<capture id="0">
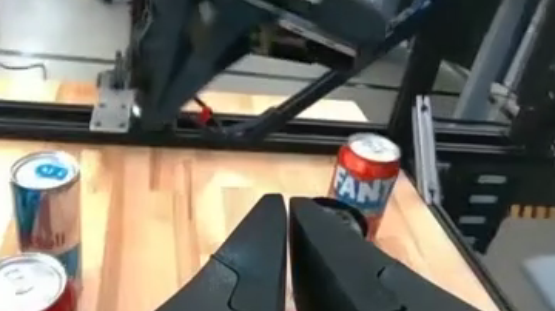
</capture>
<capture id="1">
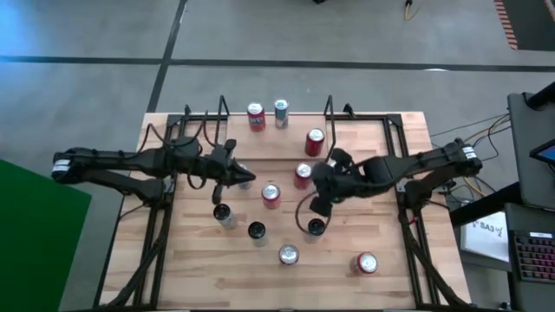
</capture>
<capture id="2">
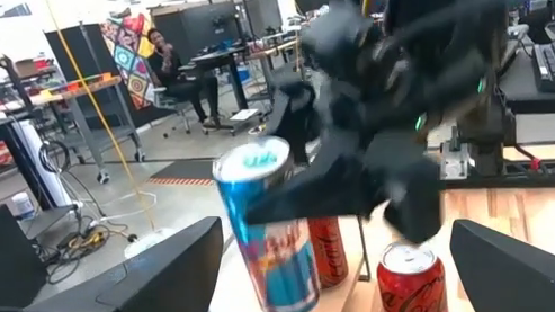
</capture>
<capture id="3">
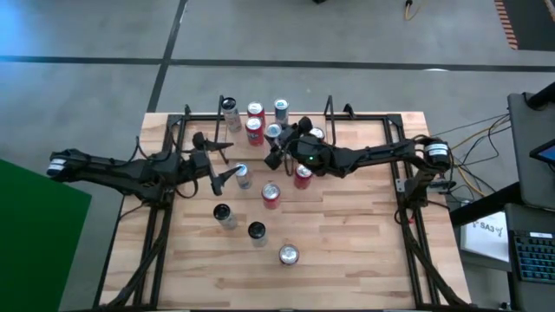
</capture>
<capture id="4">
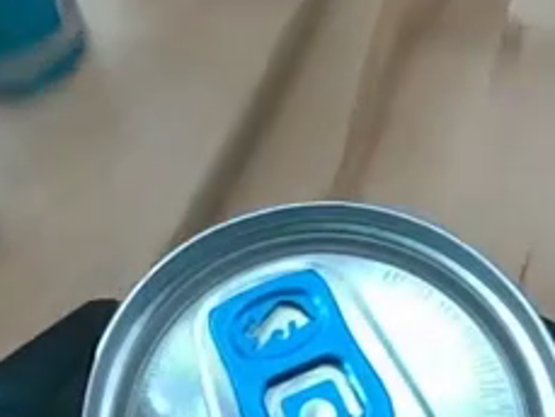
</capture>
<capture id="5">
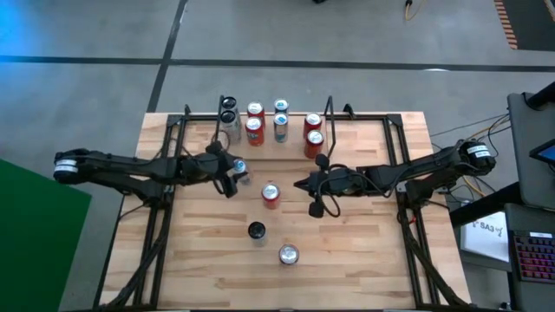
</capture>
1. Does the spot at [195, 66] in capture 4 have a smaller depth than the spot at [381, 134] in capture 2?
nope
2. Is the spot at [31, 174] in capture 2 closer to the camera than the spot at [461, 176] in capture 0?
nope
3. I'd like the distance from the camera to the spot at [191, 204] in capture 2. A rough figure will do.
293 centimetres
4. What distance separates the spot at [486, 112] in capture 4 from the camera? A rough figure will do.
32 centimetres
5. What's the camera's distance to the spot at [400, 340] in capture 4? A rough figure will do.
9 centimetres
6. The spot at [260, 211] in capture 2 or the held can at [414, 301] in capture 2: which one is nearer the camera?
the spot at [260, 211] in capture 2
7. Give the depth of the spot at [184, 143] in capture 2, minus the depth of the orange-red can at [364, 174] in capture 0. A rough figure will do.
408 centimetres
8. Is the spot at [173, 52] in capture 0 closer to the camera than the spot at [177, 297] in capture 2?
nope
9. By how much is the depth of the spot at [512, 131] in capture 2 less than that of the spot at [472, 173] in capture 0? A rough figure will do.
22 centimetres
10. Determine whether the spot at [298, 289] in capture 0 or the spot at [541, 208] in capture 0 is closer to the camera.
the spot at [298, 289] in capture 0
